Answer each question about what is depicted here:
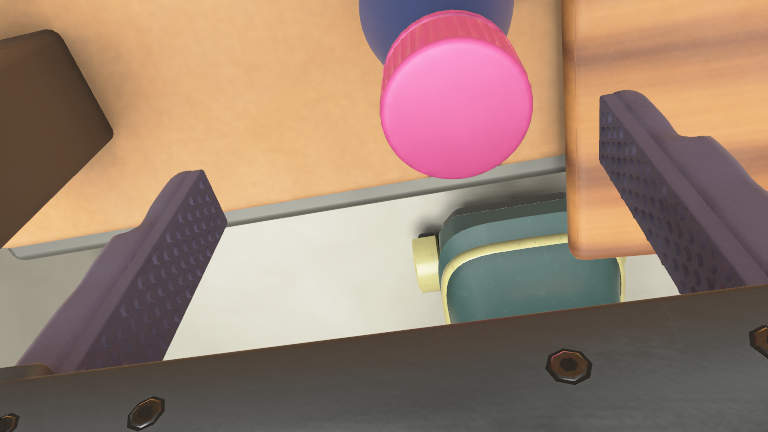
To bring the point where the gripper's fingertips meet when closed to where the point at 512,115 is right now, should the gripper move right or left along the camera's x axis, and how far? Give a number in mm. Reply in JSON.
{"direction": "right", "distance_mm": 18}

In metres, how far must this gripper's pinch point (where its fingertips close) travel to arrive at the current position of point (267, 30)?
0.135

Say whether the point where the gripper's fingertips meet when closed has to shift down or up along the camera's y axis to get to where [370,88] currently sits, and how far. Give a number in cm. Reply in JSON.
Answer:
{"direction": "up", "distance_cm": 4.9}

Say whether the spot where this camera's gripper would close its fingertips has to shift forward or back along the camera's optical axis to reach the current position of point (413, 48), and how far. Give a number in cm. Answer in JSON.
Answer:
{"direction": "back", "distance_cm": 6.5}

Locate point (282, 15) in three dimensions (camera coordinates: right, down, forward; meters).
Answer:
(-0.047, -0.093, 0.246)

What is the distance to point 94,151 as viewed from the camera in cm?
26.6

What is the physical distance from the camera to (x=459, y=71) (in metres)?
0.085

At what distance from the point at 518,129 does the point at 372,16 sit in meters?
0.060

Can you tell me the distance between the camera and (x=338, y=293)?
56.24 inches

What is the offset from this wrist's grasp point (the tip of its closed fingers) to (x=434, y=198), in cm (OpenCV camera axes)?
(11.5, -2.6, 109.5)

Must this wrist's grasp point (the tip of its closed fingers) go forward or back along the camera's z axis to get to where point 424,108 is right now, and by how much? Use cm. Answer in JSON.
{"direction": "back", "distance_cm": 6.3}

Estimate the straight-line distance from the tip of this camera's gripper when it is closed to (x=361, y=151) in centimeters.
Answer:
13.5

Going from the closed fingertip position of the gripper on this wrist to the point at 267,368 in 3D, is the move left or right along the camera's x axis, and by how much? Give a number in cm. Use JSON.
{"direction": "left", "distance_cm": 1.8}

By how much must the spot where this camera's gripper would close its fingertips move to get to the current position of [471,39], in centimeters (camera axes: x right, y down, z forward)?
(1.0, -1.3, -6.9)

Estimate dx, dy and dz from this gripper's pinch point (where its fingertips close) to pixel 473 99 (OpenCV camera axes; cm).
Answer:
(1.1, -0.4, -6.4)

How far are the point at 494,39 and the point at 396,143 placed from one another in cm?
2.3

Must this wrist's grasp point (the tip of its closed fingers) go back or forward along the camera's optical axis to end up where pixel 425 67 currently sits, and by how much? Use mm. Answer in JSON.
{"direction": "back", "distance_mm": 67}

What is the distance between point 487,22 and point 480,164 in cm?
2.6

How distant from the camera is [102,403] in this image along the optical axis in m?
0.068

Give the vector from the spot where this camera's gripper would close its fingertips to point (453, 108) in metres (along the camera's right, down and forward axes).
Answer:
(0.008, -0.003, -0.063)
